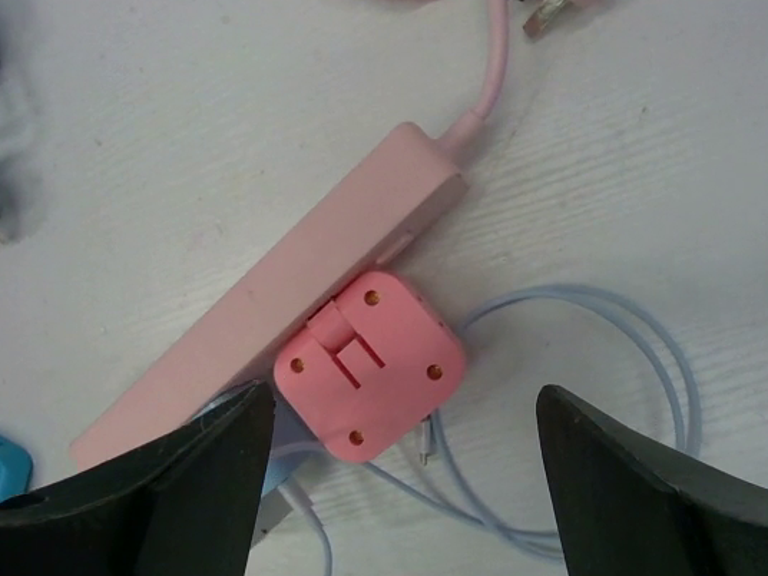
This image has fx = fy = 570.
From the image, the width of the square pink plastic plug near (370, 358) is estimated at six centimetres.
As the crow flies, the white bench near (685, 151) to the long pink power strip near (327, 244) is fourteen centimetres.
In this image, the depth of the square pink plastic plug near (370, 358) is roughly twenty-one centimetres.
